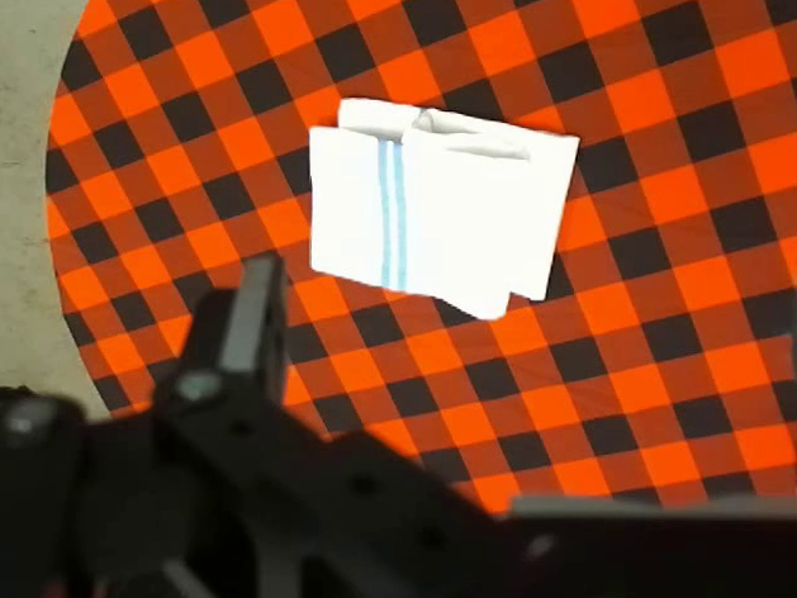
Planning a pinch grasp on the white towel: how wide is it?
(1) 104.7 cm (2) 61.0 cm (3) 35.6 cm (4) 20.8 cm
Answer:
(4)
